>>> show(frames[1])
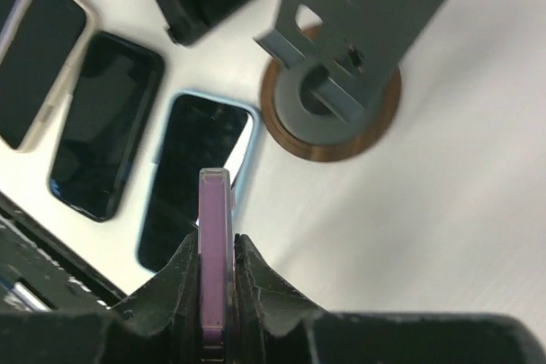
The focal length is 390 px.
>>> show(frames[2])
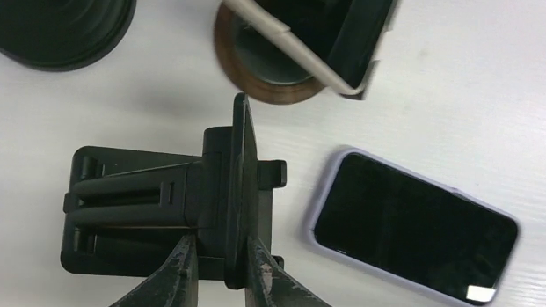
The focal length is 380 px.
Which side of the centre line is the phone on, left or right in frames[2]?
Right
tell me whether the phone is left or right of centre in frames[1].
Left
